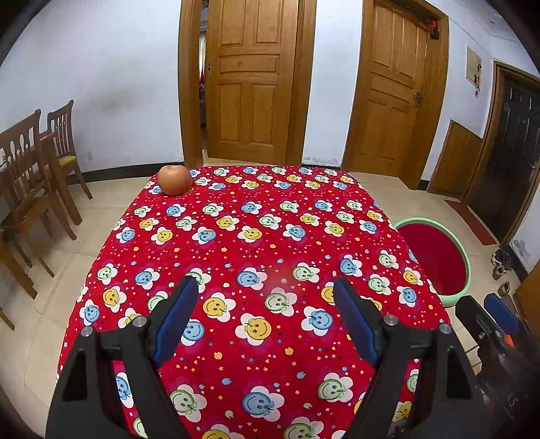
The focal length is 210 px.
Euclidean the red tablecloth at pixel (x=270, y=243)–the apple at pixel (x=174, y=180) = 23.7 centimeters
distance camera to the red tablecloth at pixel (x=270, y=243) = 31.3 centimeters
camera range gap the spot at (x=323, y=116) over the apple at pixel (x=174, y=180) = 99.7 centimeters
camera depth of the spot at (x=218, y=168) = 51.8 centimeters
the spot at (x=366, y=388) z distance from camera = 14.6 centimeters
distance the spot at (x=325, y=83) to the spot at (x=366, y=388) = 162.7 centimeters
